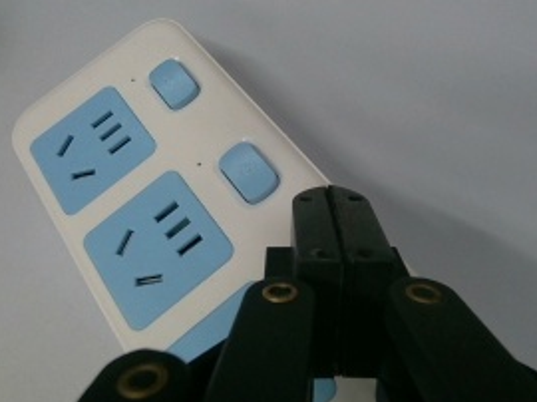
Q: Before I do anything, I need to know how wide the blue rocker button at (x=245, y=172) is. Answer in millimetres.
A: Just about 12 mm.
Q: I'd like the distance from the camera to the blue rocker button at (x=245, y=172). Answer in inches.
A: It's 4.8 in away.
